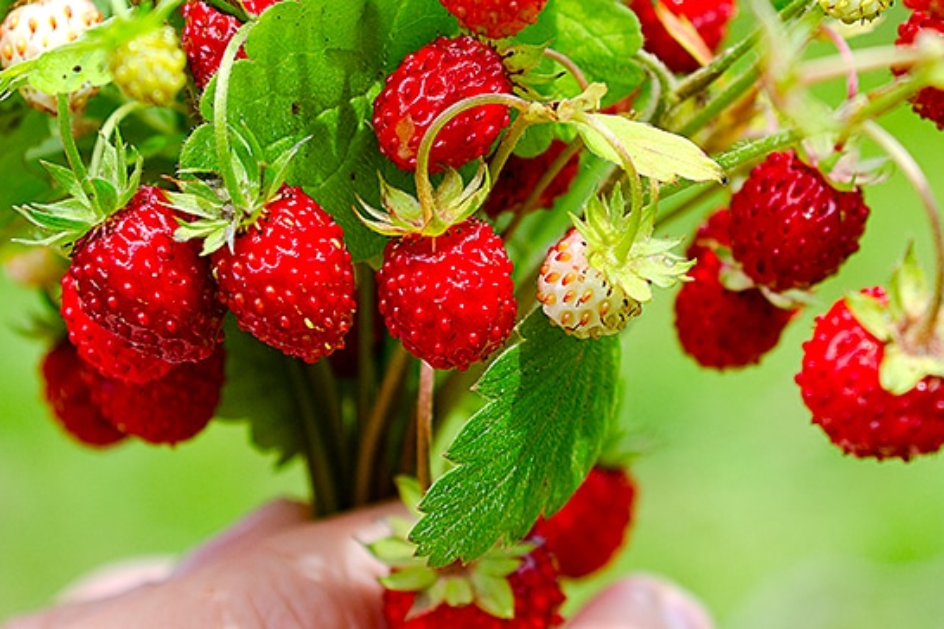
(1) Give the depth of the strawberry calyx at (925,332) relative to the camera. (Unit: mm) Answer in a sentence.
Solution: It's roughly 215 mm from the lens.
(2) Give the depth of point (561,54) relative to the camera. (Unit: mm) Answer in a sentence.
Solution: It's roughly 224 mm from the lens.
(3) Give the depth of the red strawberry at (146,284) relative to the camera. (Unit: mm) Answer in a sentence.
Solution: It's roughly 212 mm from the lens.
(4) Give the depth of the unripe white strawberry at (45,35) relative to the camera. (Unit: mm) Answer in a sentence.
Solution: It's roughly 221 mm from the lens.
(5) Give the depth of point (18,159) relative to the camera. (Unit: mm) Answer in a sentence.
Solution: It's roughly 246 mm from the lens.
